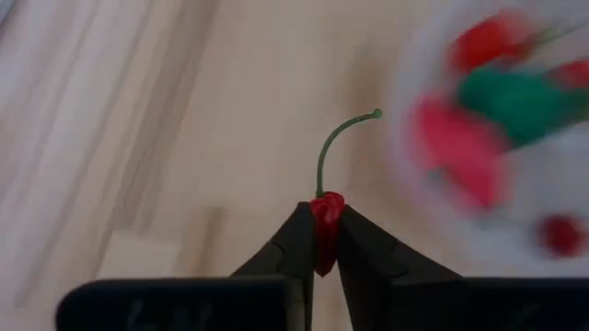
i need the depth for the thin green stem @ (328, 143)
7.6 inches
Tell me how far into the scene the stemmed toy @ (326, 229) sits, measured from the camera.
3.7 inches
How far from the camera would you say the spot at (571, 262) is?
7.0 inches
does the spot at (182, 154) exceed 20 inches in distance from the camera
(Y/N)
N
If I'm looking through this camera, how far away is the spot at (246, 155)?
7.4 inches
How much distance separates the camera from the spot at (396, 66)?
8.3 inches
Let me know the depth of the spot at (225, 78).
8.0 inches
